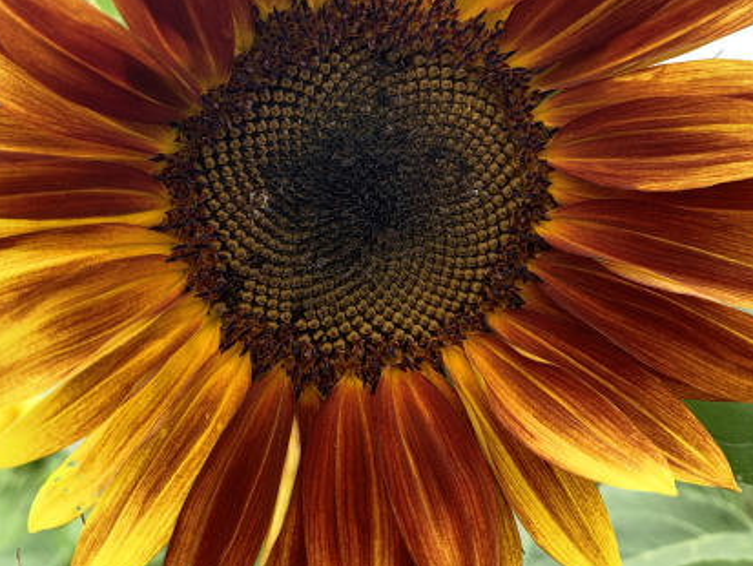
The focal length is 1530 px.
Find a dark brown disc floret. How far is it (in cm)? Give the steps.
Pixel: (360, 183)
Edge pixels: (247, 347), (476, 19)
Size in the image = √((476 − 247)² + (347 − 19)²) = 400 px
True size ≈ 8.3 cm
Distance = focal length × true size ÷ size in the image = 1530 × 8.3 ÷ 400 = 31.7 cm
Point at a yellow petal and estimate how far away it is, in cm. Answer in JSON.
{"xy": [154, 486], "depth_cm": 29.1}
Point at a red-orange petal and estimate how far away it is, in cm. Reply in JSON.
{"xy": [46, 331], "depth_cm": 28.4}
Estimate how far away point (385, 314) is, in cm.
32.5
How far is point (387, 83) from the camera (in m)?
0.316
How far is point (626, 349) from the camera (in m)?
0.308
